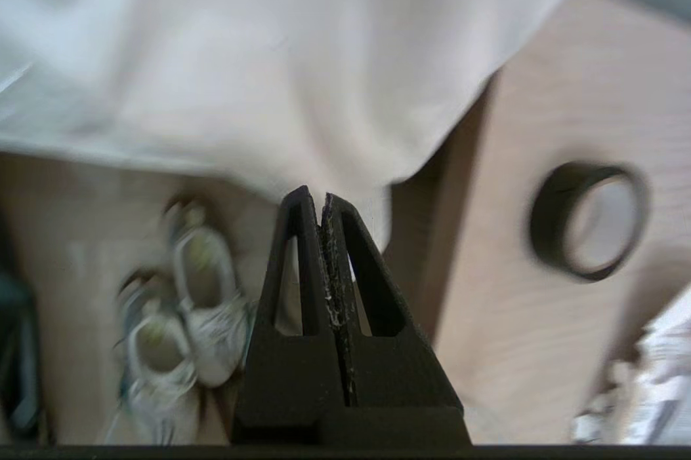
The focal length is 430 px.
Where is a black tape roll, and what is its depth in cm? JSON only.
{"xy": [590, 205], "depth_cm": 19.4}
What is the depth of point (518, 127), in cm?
18.2
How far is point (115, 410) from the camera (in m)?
0.697
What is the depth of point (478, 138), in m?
0.179
